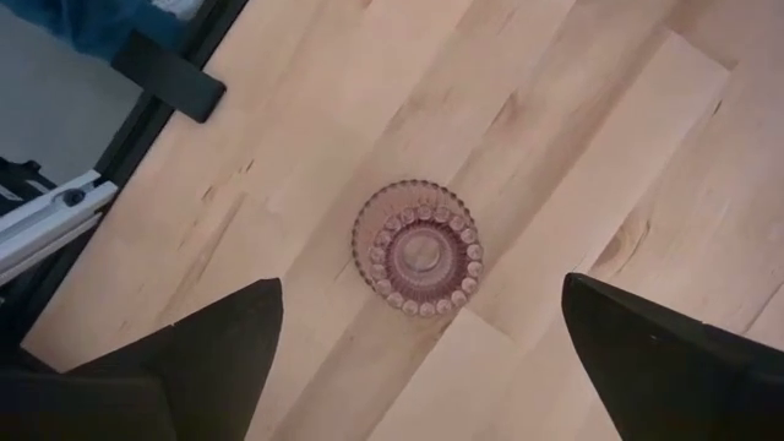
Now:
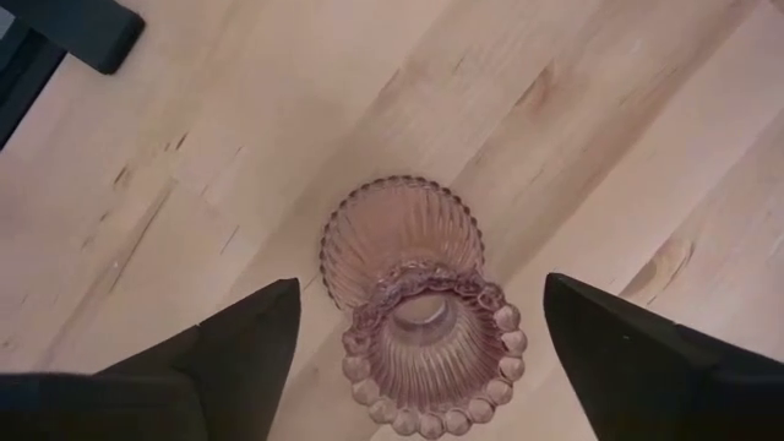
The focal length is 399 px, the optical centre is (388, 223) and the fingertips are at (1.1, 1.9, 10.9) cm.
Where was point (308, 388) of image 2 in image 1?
[345, 355]
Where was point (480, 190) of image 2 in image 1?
[471, 187]
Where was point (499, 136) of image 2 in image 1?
[482, 146]
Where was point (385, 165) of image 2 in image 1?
[397, 173]
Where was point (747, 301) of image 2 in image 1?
[702, 266]
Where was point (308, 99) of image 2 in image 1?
[338, 130]
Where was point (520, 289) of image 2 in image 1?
[509, 264]
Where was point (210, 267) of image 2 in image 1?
[270, 256]
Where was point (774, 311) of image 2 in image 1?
[726, 273]
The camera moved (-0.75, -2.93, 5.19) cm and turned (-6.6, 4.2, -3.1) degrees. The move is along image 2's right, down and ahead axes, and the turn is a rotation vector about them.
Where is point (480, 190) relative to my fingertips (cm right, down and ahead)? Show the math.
In image 1: (471, 187)
Lens distortion: small
Without the rotation = (471, 187) rotated by (6.6, -4.2, 3.1) degrees = (445, 145)
Shift in y = 145 − 190 = -45 px
Pixels from centre = 145 − 223 = -78 px
Depth = (focal length × move down − pixels from centre × move ahead) / shift = (399 × (-2.93) − (-78) × 5.19) / (-45) = (-1169.07 − (-404.82)) / (-45) = -764.25 / (-45) = 17.0 cm
Right of the camera = (x − centre x) × depth / focal length = (480 − 388) × 17.0 / 399 = 3.9 cm
Down from the camera = (y − centre y) × depth / focal length = (190 − 223) × 17.0 / 399 = -1.4 cm
Offset = (right, down, depth) − fingertips = (3.9, -1.4, 17.0) − (1.1, 1.9, 10.9) = (2.8, -3.3, 6.1) cm
Is that point where the fingertips would close? no
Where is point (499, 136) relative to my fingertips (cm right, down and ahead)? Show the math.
In image 1: (482, 146)
Lens distortion: small
Without the rotation = (482, 146) rotated by (6.6, -4.2, 3.1) degrees = (459, 103)
Shift in x = 459 − 499 = -40 px
Pixels from centre = 459 − 388 = 71 px
Depth = (focal length × move right − pixels from centre × move ahead) / shift = (399 × (-0.75) − 71 × 5.19) / (-40) = (-299.25 − 368.49) / (-40) = -667.74 / (-40) = 16.7 cm
Right of the camera = (x − centre x) × depth / focal length = (499 − 388) × 16.7 / 399 = 4.6 cm
Down from the camera = (y − centre y) × depth / focal length = (136 − 223) × 16.7 / 399 = -3.6 cm
Offset = (right, down, depth) − fingertips = (4.6, -3.6, 16.7) − (1.1, 1.9, 10.9) = (3.5, -5.5, 5.8) cm
Is that point where the fingertips would close? no
